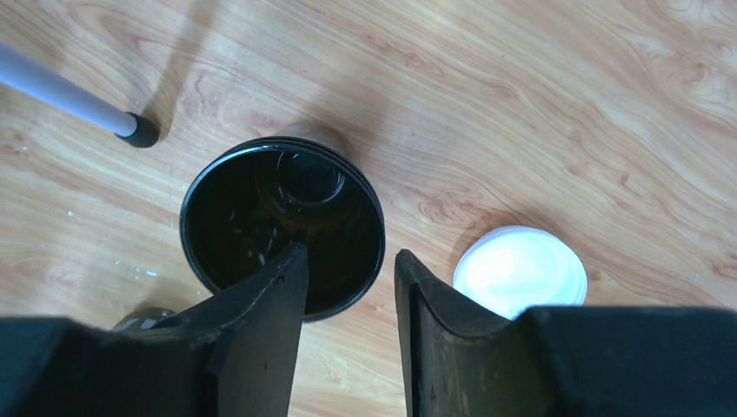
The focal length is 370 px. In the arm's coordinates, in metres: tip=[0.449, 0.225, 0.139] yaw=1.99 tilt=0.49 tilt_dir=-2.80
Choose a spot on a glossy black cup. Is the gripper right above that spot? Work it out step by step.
Glossy black cup: at (282, 193)
Spot straight below the gripper: (350, 167)
Error right in the image ≈ -0.042 m
Error up in the image ≈ -0.008 m
Image right, in the arm's axes = (cos(yaw), sin(yaw)) = (cos(1.99), sin(1.99)) = (-0.407, 0.913)
Image up, in the arm's axes = (-sin(yaw), cos(yaw)) = (-0.913, -0.407)
Move = error right * image right + error up * image up = -0.042 * (-0.407, 0.913) + (-0.008) * (-0.913, -0.407) = (0.024, -0.035) m
New position = tip + move = (0.449, 0.225) + (0.024, -0.035) = (0.473, 0.190) m
Distance to move = sqrt(0.024^2 + (-0.035)^2) = 0.042 m
Lined up (within 0.02 m)? 0.042 >= 0.02, so no
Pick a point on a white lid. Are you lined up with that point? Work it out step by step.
White lid: at (521, 271)
Spot straight below the gripper: (350, 167)
Error right in the image ≈ 0.127 m
Error up in the image ≈ -0.081 m
Image right, in the arm's axes = (cos(yaw), sin(yaw)) = (cos(1.99), sin(1.99)) = (-0.407, 0.913)
Image up, in the arm's axes = (-sin(yaw), cos(yaw)) = (-0.913, -0.407)
Move = error right * image right + error up * image up = 0.127 * (-0.407, 0.913) + (-0.081) * (-0.913, -0.407) = (0.022, 0.149) m
New position = tip + move = (0.449, 0.225) + (0.022, 0.149) = (0.471, 0.374) m
Distance to move = sqrt(0.022^2 + 0.149^2) = 0.151 m
Lined up (within 0.02 m)? 0.151 >= 0.02, so no
